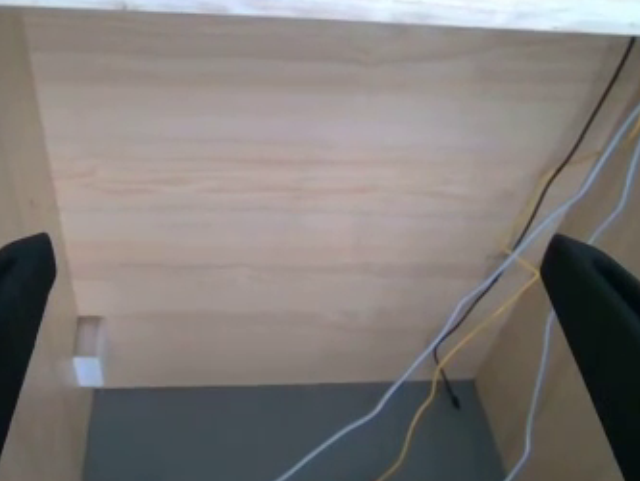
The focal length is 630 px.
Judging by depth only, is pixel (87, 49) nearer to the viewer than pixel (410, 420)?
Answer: Yep
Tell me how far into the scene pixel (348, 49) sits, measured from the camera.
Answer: About 72.2 cm
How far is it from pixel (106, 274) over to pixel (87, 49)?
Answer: About 34.1 cm
